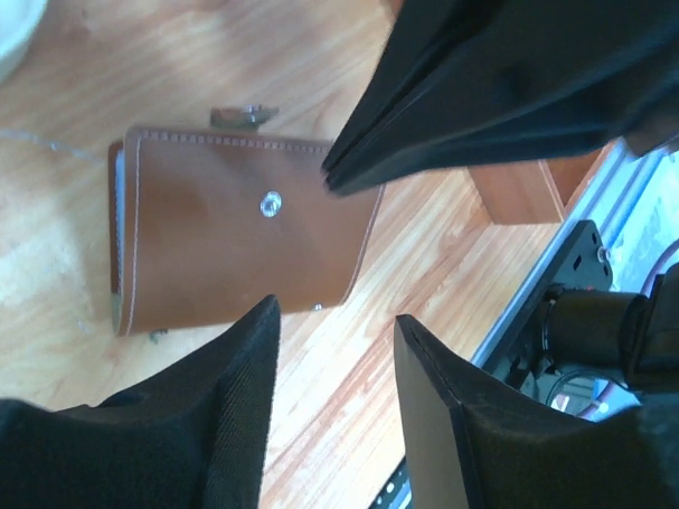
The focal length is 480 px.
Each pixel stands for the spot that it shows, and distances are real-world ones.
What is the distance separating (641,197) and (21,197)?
1.702ft

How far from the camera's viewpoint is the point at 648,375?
10.87 inches

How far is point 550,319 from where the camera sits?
0.343m

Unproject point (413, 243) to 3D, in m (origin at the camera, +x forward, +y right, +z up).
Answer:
(0.284, 0.043, 0.006)

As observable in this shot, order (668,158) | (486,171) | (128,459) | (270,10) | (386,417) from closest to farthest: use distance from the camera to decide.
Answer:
(128,459) → (270,10) → (386,417) → (486,171) → (668,158)

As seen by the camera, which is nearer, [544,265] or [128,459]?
[128,459]

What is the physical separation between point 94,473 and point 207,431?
0.081 feet

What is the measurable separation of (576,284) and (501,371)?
0.115 m

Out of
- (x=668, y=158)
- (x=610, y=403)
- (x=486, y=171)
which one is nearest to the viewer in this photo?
(x=486, y=171)

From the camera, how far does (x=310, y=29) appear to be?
23.9cm

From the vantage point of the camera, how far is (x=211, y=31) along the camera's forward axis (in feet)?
0.683

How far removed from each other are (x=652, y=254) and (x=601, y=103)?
473 millimetres

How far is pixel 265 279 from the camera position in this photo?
19.8cm

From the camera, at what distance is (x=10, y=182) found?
0.539ft

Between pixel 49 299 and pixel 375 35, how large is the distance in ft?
0.676

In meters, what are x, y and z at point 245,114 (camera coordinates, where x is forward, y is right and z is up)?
(0.212, -0.041, 0.061)

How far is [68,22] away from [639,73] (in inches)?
7.22

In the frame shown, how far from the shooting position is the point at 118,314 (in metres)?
0.185

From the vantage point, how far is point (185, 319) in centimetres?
18.7

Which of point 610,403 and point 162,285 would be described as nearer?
point 162,285

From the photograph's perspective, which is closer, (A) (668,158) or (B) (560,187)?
(B) (560,187)

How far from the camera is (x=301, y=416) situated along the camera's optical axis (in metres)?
0.237

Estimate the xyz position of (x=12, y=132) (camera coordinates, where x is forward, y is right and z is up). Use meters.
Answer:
(0.165, -0.112, 0.042)
